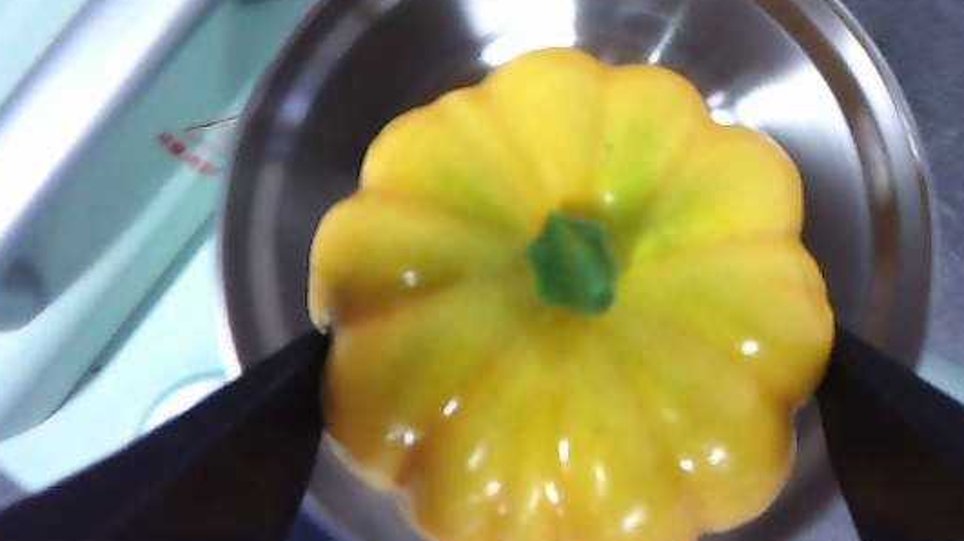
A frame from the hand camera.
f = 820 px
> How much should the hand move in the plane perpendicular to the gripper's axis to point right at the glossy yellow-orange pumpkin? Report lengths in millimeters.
left: 1 millimeter / up: 20 millimeters
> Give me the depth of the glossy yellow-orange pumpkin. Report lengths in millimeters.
101 millimeters
